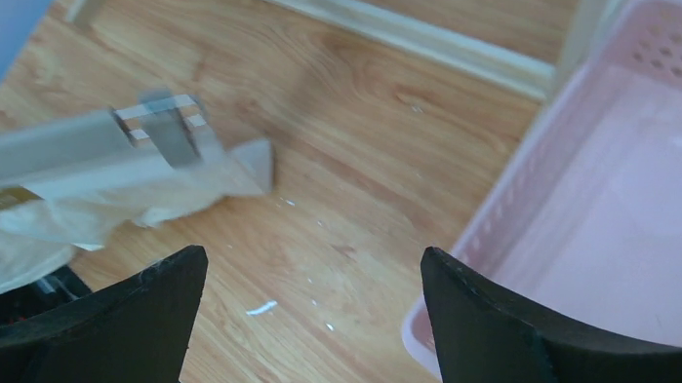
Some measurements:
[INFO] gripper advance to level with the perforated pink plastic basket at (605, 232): 0.110 m
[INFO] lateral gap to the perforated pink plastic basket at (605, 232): right 0.219 m
